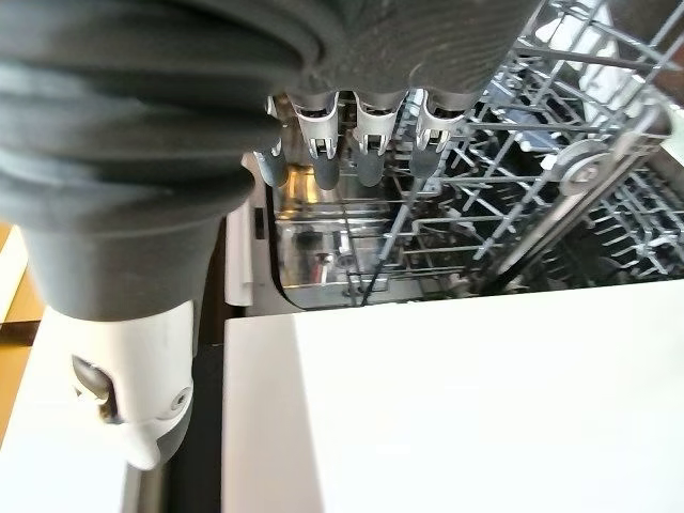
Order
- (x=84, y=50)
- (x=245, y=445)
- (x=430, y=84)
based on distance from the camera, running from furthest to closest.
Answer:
1. (x=245, y=445)
2. (x=430, y=84)
3. (x=84, y=50)

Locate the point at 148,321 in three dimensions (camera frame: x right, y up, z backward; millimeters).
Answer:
(-32, -9, -62)

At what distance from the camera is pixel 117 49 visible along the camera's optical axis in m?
0.04

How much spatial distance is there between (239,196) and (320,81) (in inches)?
1.13

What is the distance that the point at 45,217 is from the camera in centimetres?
4.9

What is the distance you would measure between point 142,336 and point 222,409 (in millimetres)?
104

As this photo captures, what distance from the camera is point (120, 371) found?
6.4 centimetres

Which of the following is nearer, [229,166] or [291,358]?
[229,166]

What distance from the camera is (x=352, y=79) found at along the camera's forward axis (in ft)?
0.23

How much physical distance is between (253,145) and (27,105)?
3.1cm

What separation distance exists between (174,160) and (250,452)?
132 mm

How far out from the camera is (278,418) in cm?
15.5

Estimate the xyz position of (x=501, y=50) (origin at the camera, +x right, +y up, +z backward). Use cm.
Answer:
(3.2, 4.0, -6.2)

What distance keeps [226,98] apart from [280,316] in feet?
0.47

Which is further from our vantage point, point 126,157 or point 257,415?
point 257,415

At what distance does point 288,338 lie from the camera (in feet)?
0.59

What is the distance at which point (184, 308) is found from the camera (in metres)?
0.07

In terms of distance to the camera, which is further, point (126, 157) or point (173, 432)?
point (173, 432)

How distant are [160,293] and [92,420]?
0.112 ft

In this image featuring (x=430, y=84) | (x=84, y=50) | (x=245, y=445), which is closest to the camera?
(x=84, y=50)

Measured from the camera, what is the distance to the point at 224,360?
0.17 meters

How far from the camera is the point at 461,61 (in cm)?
6.5

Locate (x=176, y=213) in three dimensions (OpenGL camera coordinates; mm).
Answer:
(-23, 9, -53)
